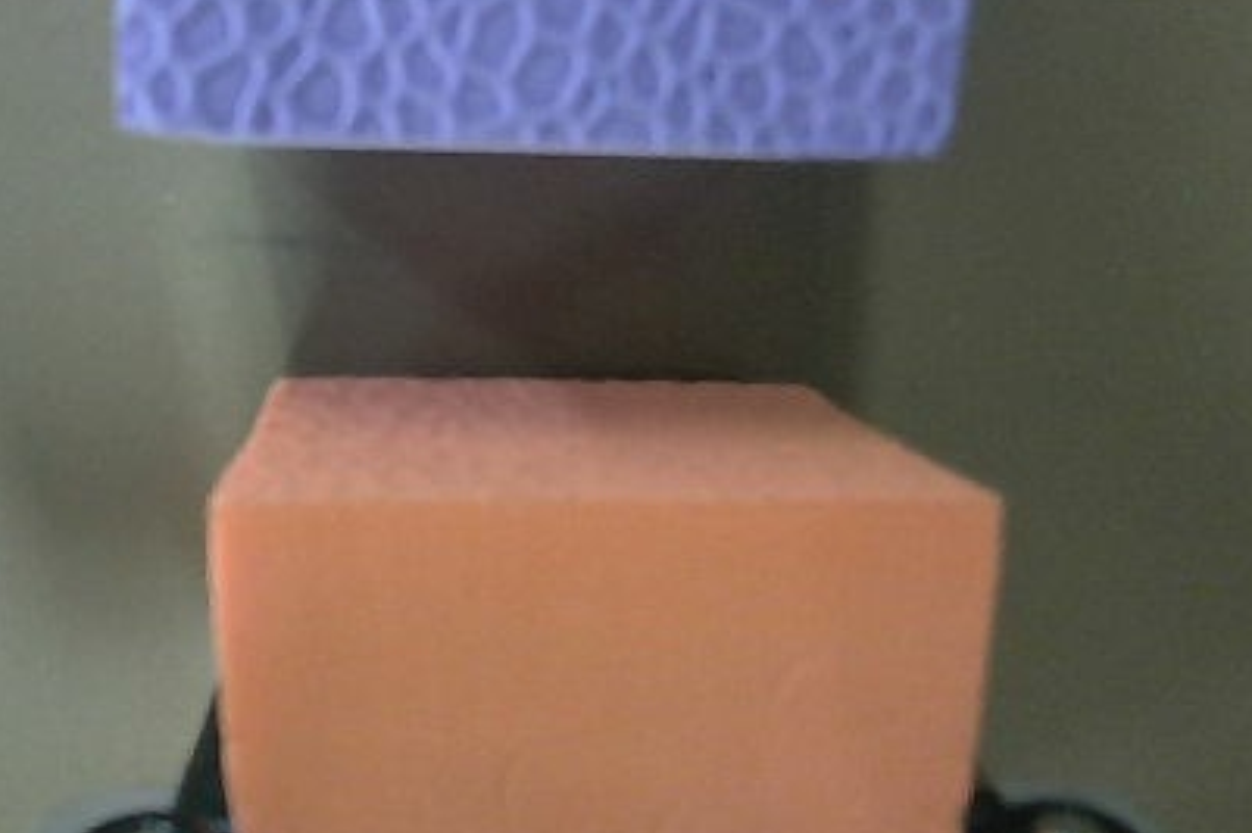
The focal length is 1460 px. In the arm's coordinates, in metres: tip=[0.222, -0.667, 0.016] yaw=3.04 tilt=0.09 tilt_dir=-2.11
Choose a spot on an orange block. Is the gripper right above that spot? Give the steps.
Orange block: at (607, 666)
Spot straight below the gripper: (561, 703)
Offset right in the picture ~ -0.001 m
Offset up in the picture ~ 0.022 m
Picture right, in the arm's axes = (cos(yaw), sin(yaw)) = (cos(3.04), sin(3.04)) = (-0.995, 0.101)
Picture up, in the arm's axes = (-sin(yaw), cos(yaw)) = (-0.101, -0.995)
Move = offset right * picture right + offset up * picture up = -0.001 * (-0.995, 0.101) + 0.022 * (-0.101, -0.995) = (-0.001, -0.022) m
New position = tip + move = (0.222, -0.667) + (-0.001, -0.022) = (0.221, -0.689) m
Distance to move = sqrt((-0.001)**2 + (-0.022)**2) = 0.022 m
Lined up (within 0.02 m)? 0.022 >= 0.02, so no
